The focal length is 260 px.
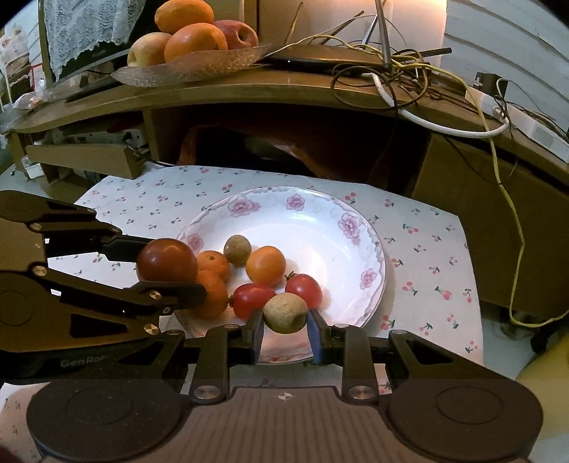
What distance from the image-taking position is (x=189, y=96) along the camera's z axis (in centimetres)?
27.4

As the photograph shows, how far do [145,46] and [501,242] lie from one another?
562 millimetres

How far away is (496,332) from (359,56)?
25.25 inches

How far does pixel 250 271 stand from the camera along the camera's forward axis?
8.27 inches

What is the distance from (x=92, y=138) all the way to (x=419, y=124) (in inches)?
22.55

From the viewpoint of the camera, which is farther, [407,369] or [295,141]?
[295,141]

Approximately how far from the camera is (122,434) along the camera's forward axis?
0.03 m

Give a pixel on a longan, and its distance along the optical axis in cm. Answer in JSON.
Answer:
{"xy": [285, 313], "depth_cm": 14.1}

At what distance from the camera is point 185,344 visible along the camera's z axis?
8.8 centimetres

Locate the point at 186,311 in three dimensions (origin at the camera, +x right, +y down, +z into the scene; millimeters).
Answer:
(-74, 45, 181)

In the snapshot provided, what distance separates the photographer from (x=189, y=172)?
36.3 cm

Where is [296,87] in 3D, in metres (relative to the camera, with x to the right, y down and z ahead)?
(0.010, -0.179, 0.250)

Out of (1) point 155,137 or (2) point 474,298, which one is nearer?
(2) point 474,298

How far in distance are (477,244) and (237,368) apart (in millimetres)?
344

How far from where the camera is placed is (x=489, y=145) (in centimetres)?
22.4

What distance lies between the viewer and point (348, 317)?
183 millimetres

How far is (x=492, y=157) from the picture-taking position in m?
0.22

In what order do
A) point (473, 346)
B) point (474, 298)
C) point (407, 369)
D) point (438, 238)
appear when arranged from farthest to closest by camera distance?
point (438, 238) > point (474, 298) > point (473, 346) > point (407, 369)
